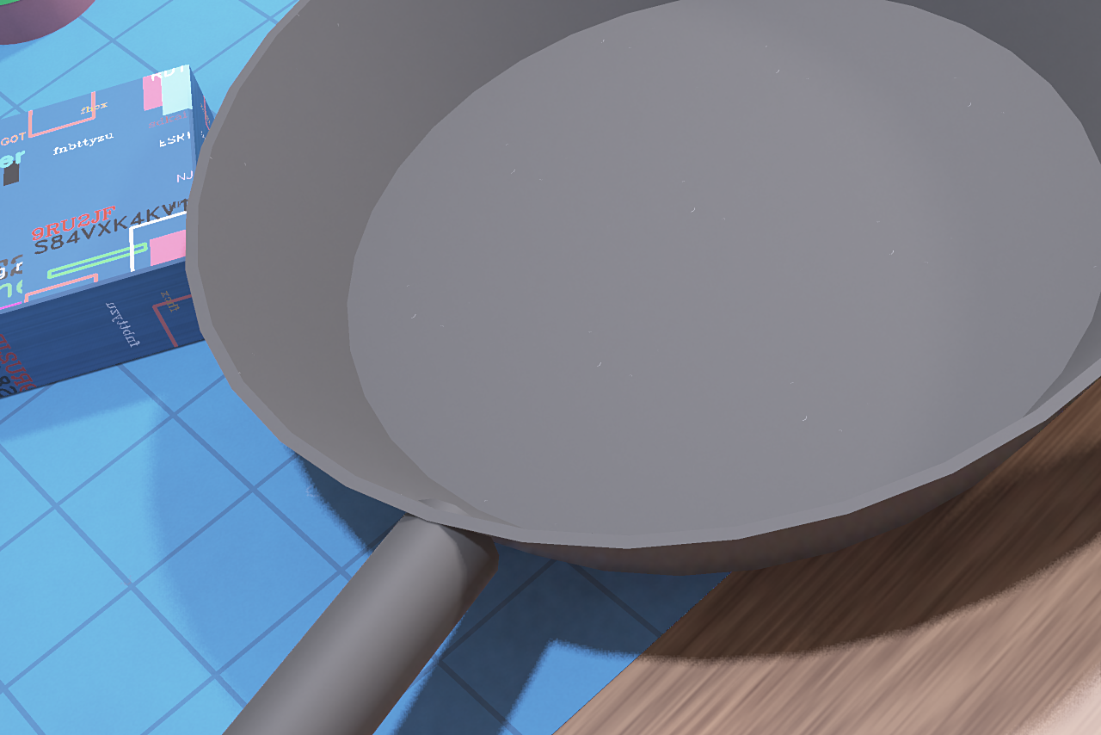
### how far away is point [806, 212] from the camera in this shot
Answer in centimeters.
46.5 centimeters

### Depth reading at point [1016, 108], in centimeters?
47.2 centimeters

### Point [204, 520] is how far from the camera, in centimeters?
44.9 centimeters

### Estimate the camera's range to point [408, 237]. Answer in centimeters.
49.0 centimeters

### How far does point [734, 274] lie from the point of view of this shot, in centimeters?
45.6 centimeters

